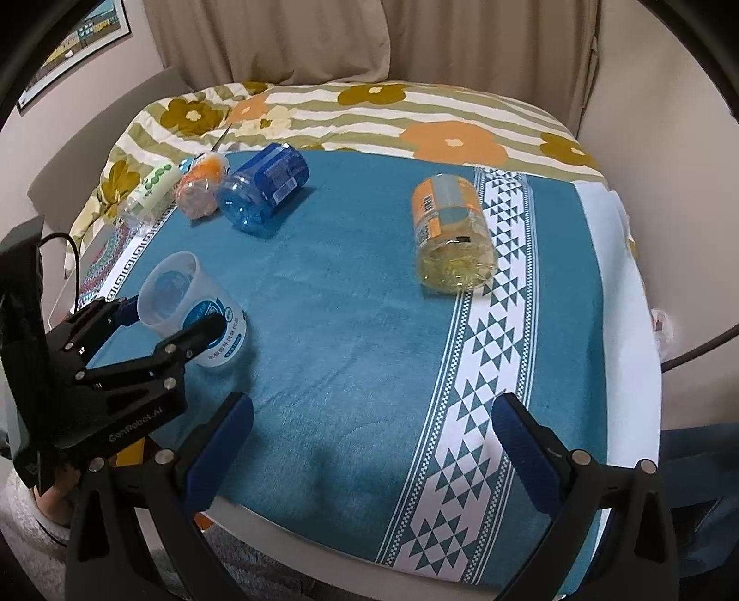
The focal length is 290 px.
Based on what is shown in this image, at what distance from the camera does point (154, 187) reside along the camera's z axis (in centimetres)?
28.0

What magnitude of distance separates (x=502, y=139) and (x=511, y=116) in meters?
0.22

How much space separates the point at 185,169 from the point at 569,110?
4.693ft

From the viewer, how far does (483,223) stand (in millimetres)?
180

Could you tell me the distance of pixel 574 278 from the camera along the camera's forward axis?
0.689ft

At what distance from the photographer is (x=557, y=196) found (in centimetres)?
26.6

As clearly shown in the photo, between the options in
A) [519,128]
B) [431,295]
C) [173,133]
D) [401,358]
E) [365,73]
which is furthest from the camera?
[365,73]

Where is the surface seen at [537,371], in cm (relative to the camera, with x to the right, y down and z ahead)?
(12.3, 4.1, 17.9)

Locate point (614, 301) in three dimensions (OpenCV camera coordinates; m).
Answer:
(0.187, -0.010, 0.157)

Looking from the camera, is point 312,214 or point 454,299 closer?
point 454,299

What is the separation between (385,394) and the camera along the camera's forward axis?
0.18 m

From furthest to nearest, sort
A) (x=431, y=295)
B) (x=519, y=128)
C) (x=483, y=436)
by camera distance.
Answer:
(x=519, y=128)
(x=431, y=295)
(x=483, y=436)

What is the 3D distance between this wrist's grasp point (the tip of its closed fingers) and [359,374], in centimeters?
6.4

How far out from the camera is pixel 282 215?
27.6 cm

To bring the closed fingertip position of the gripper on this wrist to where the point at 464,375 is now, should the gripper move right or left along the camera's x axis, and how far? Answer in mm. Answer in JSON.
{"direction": "right", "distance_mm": 64}

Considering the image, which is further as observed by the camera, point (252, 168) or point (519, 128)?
point (519, 128)

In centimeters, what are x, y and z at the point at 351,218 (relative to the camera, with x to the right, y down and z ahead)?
(-1.8, -9.4, 26.4)

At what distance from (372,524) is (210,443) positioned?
0.415 ft

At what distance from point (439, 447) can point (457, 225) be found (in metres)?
0.14

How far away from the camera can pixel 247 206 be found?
23.5 cm

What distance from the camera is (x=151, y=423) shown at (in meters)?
0.09

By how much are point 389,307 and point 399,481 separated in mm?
125

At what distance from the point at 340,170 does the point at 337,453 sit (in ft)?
0.97

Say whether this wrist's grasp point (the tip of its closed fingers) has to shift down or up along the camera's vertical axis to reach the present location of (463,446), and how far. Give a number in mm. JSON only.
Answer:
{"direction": "down", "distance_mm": 48}

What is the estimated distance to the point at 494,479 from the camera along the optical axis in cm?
14.8

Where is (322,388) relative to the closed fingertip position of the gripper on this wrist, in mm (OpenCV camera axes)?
(-34, 14, 60)

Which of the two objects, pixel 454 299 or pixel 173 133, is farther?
pixel 173 133
